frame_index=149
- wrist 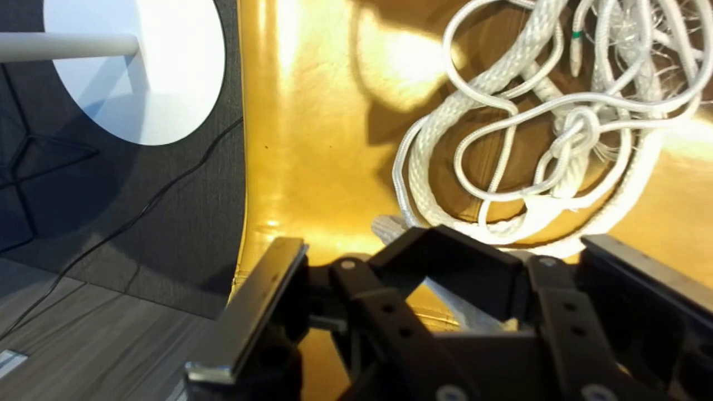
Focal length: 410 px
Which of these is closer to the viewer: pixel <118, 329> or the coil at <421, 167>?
The coil at <421, 167>
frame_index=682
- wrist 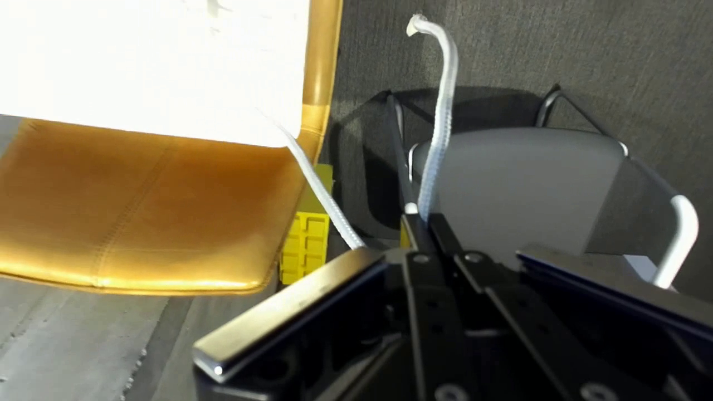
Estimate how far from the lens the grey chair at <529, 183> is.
38.5 in
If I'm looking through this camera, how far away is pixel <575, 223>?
41.0 in
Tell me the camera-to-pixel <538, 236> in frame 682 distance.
42.0 in
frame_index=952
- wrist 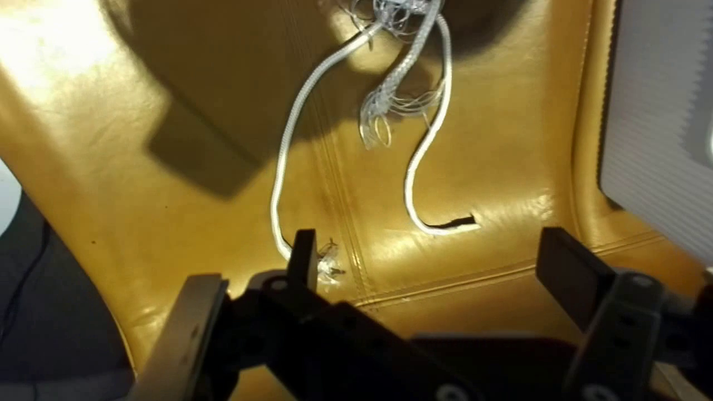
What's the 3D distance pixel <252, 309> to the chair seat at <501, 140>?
11.5 in
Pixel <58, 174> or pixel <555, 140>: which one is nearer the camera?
Pixel <58, 174>
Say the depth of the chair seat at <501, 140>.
13.7 in
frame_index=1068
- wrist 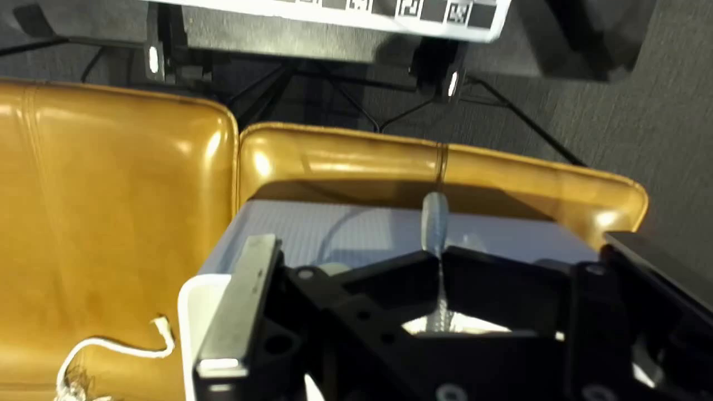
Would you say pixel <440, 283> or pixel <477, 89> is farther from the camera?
Pixel <477, 89>
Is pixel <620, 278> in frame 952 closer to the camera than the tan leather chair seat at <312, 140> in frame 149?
Yes
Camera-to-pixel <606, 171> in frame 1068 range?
49.3 in
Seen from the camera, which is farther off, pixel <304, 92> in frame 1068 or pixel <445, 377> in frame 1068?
Pixel <304, 92> in frame 1068
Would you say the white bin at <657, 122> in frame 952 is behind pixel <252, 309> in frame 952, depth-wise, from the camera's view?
Yes
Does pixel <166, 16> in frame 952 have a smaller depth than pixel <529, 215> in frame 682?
Yes
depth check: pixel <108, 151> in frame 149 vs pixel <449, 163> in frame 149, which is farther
Pixel <108, 151> in frame 149
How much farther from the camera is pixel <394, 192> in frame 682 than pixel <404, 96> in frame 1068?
14.9 in
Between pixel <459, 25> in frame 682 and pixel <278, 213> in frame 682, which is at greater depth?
Pixel <459, 25> in frame 682
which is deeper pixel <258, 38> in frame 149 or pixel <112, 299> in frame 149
Pixel <112, 299> in frame 149
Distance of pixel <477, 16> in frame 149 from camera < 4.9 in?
No
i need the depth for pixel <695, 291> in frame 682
71.4 in
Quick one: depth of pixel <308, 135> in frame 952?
12.5 in
